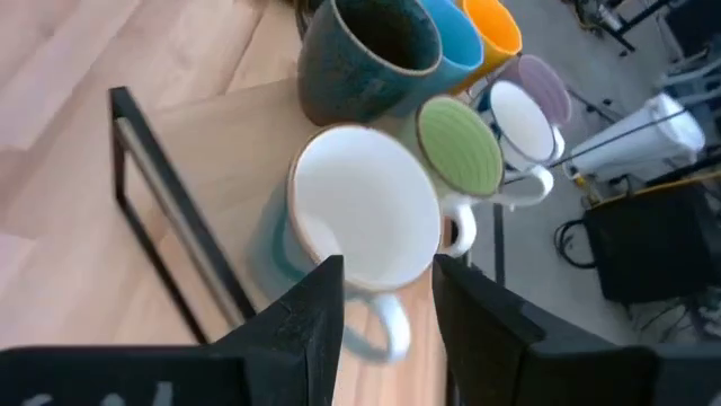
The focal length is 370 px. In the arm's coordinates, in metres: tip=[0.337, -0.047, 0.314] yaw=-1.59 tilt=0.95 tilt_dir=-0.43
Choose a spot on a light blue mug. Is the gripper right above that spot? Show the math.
Light blue mug: at (462, 43)
Spot straight below the gripper: (203, 355)
Error right in the image ≈ 0.157 m
Error up in the image ≈ 0.288 m
Image right, in the arm's axes = (cos(yaw), sin(yaw)) = (cos(-1.59), sin(-1.59)) = (-0.019, -1.000)
Image up, in the arm's axes = (-sin(yaw), cos(yaw)) = (1.000, -0.019)
Move = error right * image right + error up * image up = 0.157 * (-0.019, -1.000) + 0.288 * (1.000, -0.019) = (0.285, -0.162) m
Goal = tip + move = (0.337, -0.047) + (0.285, -0.162) = (0.622, -0.209) m
Distance to move = sqrt(0.285^2 + (-0.162)^2) = 0.328 m
Lined up (within 0.02 m)? 0.328 >= 0.02, so no
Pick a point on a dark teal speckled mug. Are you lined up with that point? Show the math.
Dark teal speckled mug: at (379, 38)
Spot straight below the gripper: (203, 355)
Error right in the image ≈ 0.061 m
Error up in the image ≈ 0.244 m
Image right, in the arm's axes = (cos(yaw), sin(yaw)) = (cos(-1.59), sin(-1.59)) = (-0.019, -1.000)
Image up, in the arm's axes = (-sin(yaw), cos(yaw)) = (1.000, -0.019)
Move = error right * image right + error up * image up = 0.061 * (-0.019, -1.000) + 0.244 * (1.000, -0.019) = (0.243, -0.066) m
Goal = tip + move = (0.337, -0.047) + (0.243, -0.066) = (0.580, -0.113) m
Distance to move = sqrt(0.243^2 + (-0.066)^2) = 0.252 m
Lined up (within 0.02 m)? 0.252 >= 0.02, so no
